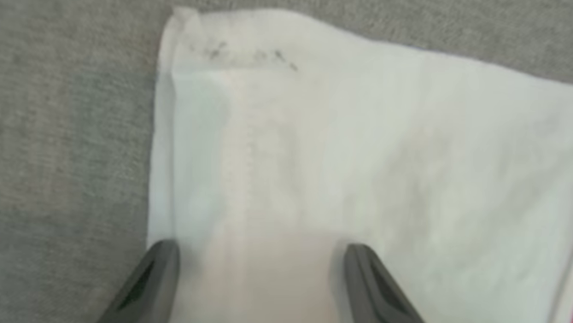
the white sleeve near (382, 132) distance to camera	12 cm
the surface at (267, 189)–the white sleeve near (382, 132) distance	3 cm
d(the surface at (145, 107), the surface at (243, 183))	3 cm
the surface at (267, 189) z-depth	11 cm
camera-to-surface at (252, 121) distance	11 cm
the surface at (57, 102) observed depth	10 cm
